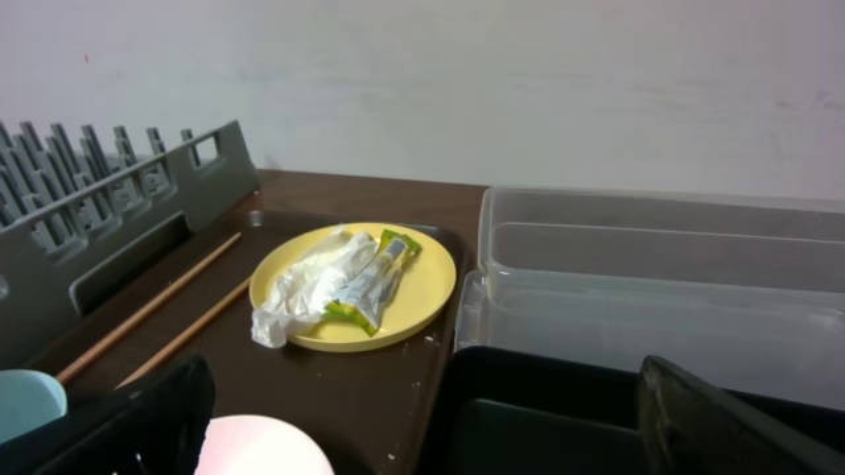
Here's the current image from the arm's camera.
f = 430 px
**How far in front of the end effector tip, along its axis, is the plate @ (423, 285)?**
26.5cm

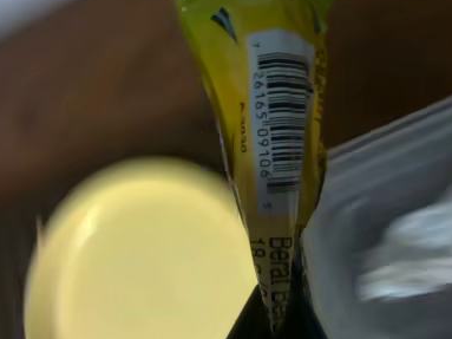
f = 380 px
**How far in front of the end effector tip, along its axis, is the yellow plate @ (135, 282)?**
14.2cm

